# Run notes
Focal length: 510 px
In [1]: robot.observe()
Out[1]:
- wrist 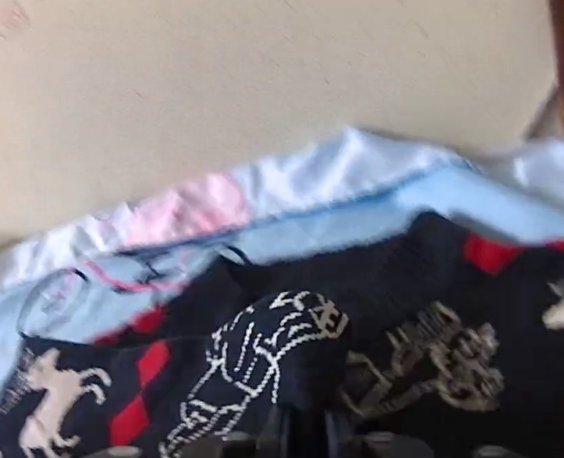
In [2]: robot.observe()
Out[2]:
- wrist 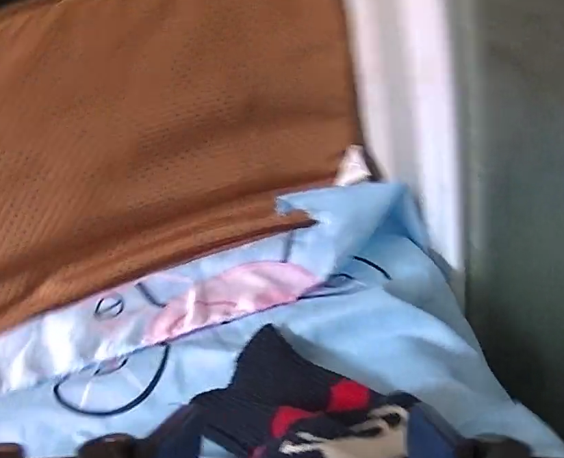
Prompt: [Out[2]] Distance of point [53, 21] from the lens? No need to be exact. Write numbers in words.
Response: twenty-nine centimetres

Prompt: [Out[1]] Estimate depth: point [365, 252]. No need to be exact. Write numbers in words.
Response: twenty-six centimetres

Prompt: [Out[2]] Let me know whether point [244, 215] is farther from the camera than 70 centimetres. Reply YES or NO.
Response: NO

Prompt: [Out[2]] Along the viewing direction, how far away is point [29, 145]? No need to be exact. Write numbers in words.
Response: thirty-one centimetres

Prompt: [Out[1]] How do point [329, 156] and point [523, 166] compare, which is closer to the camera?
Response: point [523, 166]

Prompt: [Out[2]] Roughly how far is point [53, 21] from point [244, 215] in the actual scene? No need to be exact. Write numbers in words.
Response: twenty centimetres

